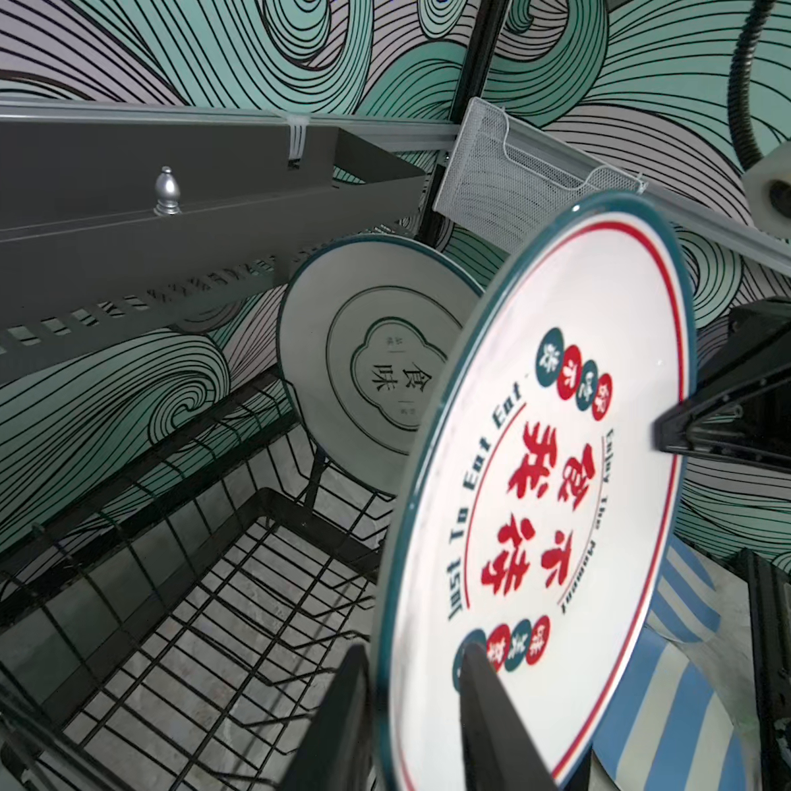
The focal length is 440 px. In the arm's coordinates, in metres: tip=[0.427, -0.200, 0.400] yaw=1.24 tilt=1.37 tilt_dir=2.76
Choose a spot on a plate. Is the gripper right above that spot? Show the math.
Plate: pixel (381, 300)
Spot straight below the gripper: (415, 655)
Gap right in the picture ≈ -0.012 m
Gap up in the picture ≈ 0.244 m
Picture right, in the arm's axes = (cos(yaw), sin(yaw)) = (cos(1.24), sin(1.24)) = (0.325, 0.946)
Picture up, in the arm's axes = (-sin(yaw), cos(yaw)) = (-0.946, 0.325)
Move = gap right · picture right + gap up · picture up = -0.012 · (0.325, 0.946) + 0.244 · (-0.946, 0.325) = (-0.235, 0.068) m
New position = tip + move = (0.427, -0.200) + (-0.235, 0.068) = (0.192, -0.132) m
Length of the move = √((-0.235)² + 0.068²) = 0.245 m
Lined up (within 0.02 m)? 0.245 ≥ 0.02, so no
